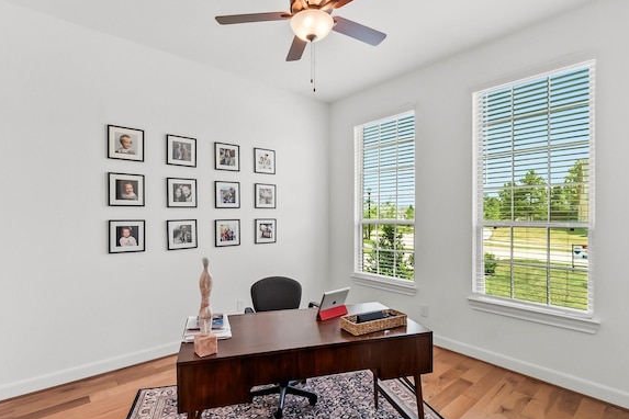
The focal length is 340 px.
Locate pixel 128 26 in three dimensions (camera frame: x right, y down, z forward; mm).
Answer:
(-1578, -1554, 2822)

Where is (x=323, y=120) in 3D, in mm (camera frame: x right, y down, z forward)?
(122, -1264, 4730)

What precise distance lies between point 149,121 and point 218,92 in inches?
32.7

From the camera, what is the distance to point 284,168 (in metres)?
4.27

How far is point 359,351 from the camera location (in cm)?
183

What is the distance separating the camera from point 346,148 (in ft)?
15.0

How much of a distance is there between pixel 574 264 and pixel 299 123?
327cm

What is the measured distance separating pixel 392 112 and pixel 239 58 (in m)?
1.81

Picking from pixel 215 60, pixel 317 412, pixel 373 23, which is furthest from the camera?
pixel 215 60

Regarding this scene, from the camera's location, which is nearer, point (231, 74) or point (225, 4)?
point (225, 4)

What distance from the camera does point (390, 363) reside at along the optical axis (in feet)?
6.21

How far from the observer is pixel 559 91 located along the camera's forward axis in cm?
276

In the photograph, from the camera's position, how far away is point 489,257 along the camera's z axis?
3212 millimetres

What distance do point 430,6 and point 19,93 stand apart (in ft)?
10.6

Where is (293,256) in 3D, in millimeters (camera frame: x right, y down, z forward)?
(-272, 604, 4336)

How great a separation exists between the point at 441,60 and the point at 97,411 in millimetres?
4265

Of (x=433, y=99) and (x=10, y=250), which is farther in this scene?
(x=433, y=99)

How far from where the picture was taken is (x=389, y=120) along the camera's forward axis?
13.4 ft

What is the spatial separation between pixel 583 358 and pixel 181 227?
143 inches

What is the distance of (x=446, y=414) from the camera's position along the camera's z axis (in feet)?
7.68

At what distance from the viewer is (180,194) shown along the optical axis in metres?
3.37

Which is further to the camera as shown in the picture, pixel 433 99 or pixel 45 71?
pixel 433 99

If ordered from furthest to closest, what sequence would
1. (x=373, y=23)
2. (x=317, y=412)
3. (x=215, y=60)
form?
(x=215, y=60), (x=373, y=23), (x=317, y=412)
